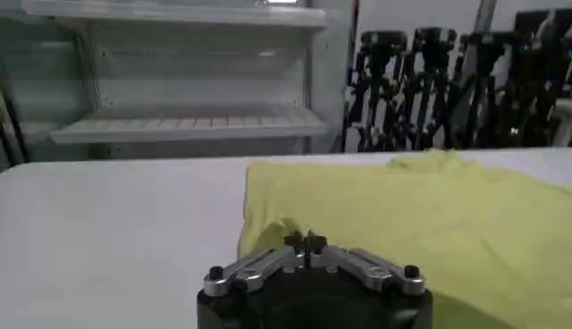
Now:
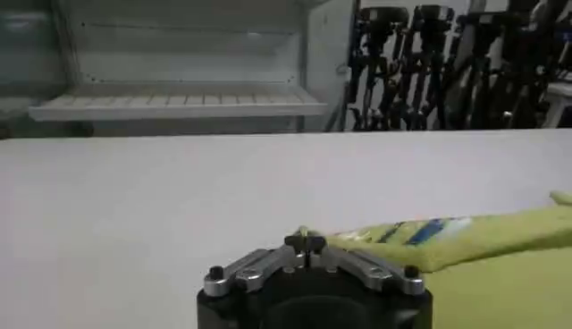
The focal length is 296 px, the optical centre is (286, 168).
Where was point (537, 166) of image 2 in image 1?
[526, 186]
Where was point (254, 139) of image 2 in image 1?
[252, 161]
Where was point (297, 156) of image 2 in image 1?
[290, 176]
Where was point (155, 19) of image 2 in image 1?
[169, 47]
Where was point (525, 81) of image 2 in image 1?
[532, 98]
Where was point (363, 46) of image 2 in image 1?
[366, 67]
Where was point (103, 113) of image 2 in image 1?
[118, 136]
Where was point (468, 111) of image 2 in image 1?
[474, 128]
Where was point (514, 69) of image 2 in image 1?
[518, 86]
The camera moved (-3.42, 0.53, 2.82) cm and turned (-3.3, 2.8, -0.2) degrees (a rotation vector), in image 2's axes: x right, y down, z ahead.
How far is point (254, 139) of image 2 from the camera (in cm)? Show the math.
In image 1: (252, 161)
Lens distortion: small
Without the rotation = (252, 161) rotated by (3.3, -2.8, 0.2) degrees = (237, 144)
Parallax in x = 237 - 254 = -17 px
Pixels from centre = 237 - 286 = -49 px
Depth = (focal length · move right - pixels from centre · move ahead) / parallax = (296 · (-3.42) - (-49) · 2.82) / (-17) = (-1012.32 - (-138.18)) / (-17) = -874.14 / (-17) = 51.4 cm
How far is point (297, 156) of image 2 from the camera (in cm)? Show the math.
In image 1: (290, 176)
Lens distortion: small
Without the rotation = (290, 176) rotated by (3.3, -2.8, 0.2) degrees = (276, 159)
Parallax in x = 276 - 297 = -21 px
Pixels from centre = 276 - 286 = -10 px
Depth = (focal length · move right - pixels from centre · move ahead) / parallax = (296 · (-3.42) - (-10) · 2.82) / (-21) = (-1012.32 - (-28.2)) / (-21) = -984.12 / (-21) = 46.9 cm
